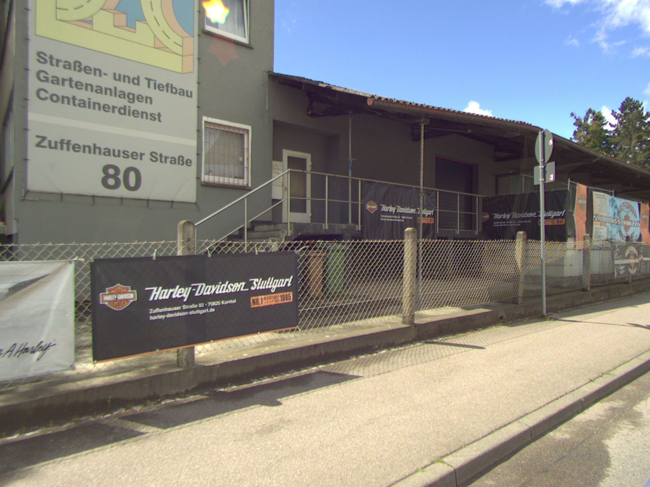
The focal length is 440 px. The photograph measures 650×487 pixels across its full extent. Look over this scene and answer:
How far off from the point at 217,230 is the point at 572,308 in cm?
748

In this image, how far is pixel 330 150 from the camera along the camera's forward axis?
40.4ft

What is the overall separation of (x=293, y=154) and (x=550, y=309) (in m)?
7.04

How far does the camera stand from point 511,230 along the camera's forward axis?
1246 cm

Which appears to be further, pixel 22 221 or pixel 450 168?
pixel 450 168

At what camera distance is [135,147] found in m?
8.61

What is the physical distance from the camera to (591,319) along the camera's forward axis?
295 inches

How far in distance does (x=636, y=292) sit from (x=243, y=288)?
462 inches

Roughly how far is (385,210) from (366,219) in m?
0.71

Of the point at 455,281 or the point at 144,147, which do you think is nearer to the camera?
the point at 144,147

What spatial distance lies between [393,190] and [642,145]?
6831cm

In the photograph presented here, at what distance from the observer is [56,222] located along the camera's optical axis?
7.78 meters

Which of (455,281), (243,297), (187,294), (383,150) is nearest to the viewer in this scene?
(187,294)

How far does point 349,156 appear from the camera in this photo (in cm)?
1031

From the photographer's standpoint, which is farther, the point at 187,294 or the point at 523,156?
the point at 523,156

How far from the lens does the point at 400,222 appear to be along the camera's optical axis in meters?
11.0

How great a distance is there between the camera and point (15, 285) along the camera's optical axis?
10.2 ft

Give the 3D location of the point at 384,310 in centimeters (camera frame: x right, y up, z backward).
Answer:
(100, -107, -730)

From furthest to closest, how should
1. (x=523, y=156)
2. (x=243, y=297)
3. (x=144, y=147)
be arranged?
(x=523, y=156) > (x=144, y=147) > (x=243, y=297)

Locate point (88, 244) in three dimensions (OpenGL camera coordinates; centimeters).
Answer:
(-436, -1, -811)

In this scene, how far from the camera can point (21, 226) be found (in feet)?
24.5

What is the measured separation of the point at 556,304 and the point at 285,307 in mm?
5245

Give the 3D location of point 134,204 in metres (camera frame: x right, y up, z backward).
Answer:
(-3.75, 0.75, -8.63)
